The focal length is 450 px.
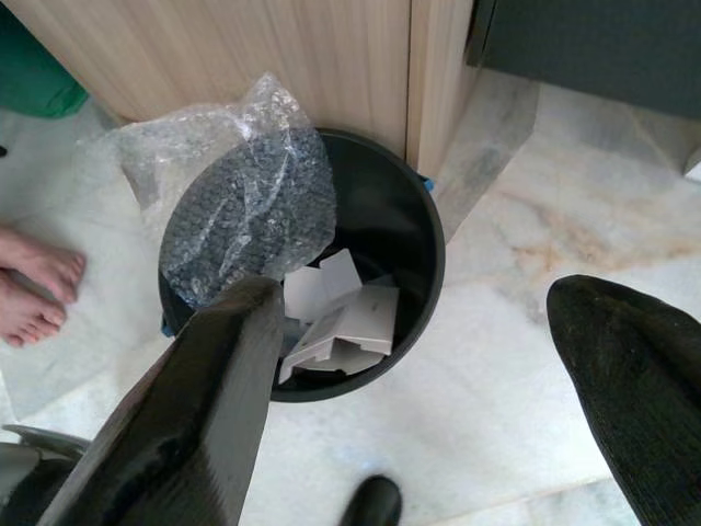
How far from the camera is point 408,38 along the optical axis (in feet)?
1.20

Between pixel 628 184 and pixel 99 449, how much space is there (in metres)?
0.80

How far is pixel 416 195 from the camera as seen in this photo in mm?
443

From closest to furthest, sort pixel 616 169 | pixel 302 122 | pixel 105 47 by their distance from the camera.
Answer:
1. pixel 302 122
2. pixel 105 47
3. pixel 616 169

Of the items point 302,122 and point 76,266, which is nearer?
point 302,122

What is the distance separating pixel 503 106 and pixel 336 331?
51.4 centimetres

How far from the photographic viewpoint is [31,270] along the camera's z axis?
0.74 m

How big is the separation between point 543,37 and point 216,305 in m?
0.54

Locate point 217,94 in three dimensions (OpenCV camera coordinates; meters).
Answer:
(-0.175, -0.218, 0.590)

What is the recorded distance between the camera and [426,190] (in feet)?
1.43

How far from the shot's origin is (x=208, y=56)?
0.51 meters

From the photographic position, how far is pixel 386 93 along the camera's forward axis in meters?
0.45

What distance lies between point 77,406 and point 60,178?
0.43 metres

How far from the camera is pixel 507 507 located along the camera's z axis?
59.5 cm

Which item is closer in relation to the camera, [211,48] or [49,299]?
[211,48]

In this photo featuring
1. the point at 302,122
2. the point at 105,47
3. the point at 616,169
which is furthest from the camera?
the point at 616,169

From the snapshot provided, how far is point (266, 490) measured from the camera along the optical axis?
62.8 cm

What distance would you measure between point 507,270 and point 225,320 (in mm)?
656

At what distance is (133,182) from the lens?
48.5 centimetres

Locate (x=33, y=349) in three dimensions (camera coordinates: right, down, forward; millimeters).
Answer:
(-524, 151, 734)

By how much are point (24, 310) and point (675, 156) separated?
3.555ft

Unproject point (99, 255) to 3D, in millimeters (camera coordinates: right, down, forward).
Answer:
(-437, -4, 773)

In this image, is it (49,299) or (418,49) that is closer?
(418,49)
